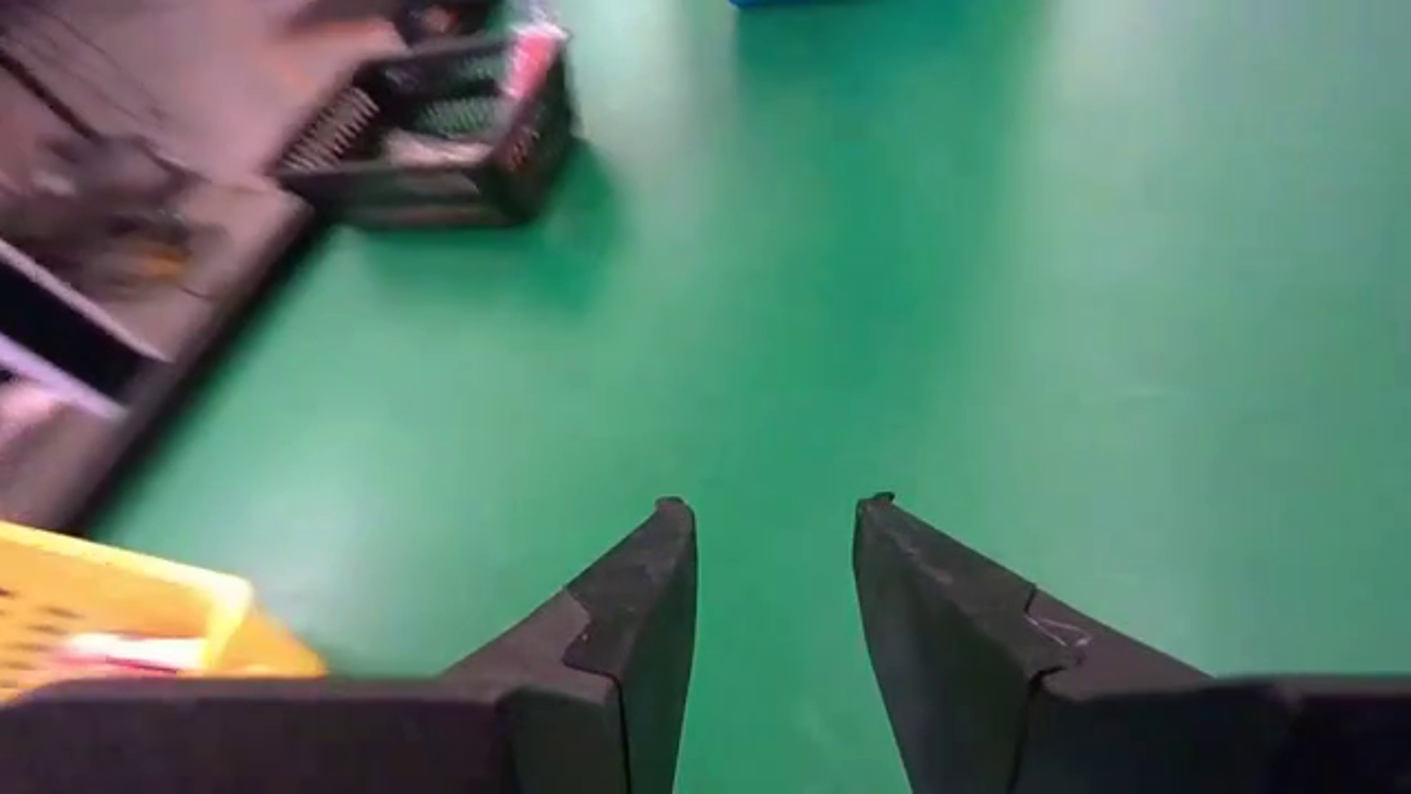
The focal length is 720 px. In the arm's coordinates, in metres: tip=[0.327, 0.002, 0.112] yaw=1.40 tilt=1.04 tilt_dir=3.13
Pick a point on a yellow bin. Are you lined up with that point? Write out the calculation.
Yellow bin: at (80, 585)
Where the gripper would land if it went straight down: (856, 726)
Gap right in the picture: about -0.269 m
Gap up in the picture: about 0.054 m
Picture right, in the arm's axes = (cos(yaw), sin(yaw)) = (cos(1.40), sin(1.40)) = (0.170, 0.985)
Picture up, in the arm's axes = (-sin(yaw), cos(yaw)) = (-0.985, 0.170)
Move = gap right * picture right + gap up * picture up = -0.269 * (0.170, 0.985) + 0.054 * (-0.985, 0.170) = (-0.099, -0.256) m
Goal = tip + move = (0.327, 0.002) + (-0.099, -0.256) = (0.228, -0.254) m
Length of the move = sqrt((-0.099)^2 + (-0.256)^2) = 0.274 m
Lined up (within 0.02 m)? 0.274 >= 0.02, so no
